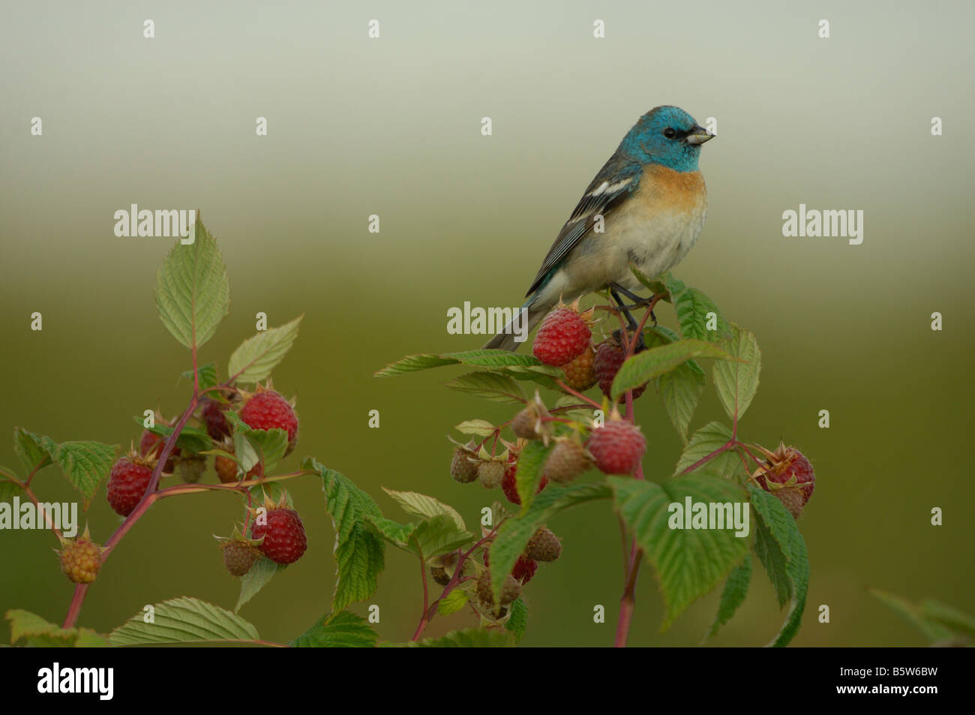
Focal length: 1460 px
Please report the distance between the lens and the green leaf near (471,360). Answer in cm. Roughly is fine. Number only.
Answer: 69
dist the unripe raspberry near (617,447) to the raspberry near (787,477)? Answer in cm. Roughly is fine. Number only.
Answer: 15
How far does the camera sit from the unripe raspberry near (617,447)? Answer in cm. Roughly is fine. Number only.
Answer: 62
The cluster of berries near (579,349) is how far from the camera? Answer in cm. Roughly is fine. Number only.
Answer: 77
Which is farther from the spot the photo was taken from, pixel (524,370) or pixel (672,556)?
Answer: pixel (524,370)
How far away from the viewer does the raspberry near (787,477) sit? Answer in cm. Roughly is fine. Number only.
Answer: 73
